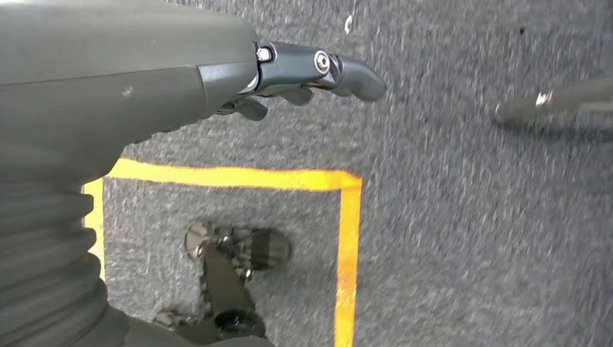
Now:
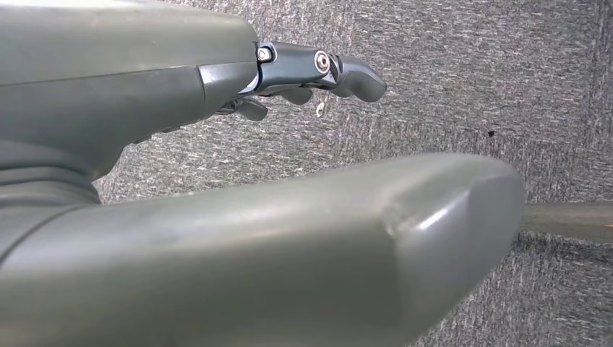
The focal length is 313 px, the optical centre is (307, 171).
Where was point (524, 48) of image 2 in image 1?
out of view
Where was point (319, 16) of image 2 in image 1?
out of view
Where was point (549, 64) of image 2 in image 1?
out of view
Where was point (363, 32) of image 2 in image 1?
out of view
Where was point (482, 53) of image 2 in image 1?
out of view
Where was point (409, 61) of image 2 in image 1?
out of view
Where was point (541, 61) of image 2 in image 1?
out of view
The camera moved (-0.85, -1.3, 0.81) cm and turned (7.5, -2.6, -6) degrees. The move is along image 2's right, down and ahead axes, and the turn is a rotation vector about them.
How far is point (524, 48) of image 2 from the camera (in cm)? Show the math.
Match in image 1: out of view, so can't triangulate
Depth by eye ≈ 43.0 cm
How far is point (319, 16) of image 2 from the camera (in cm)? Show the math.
Match in image 1: out of view, so can't triangulate
Depth by eye ≈ 47.3 cm
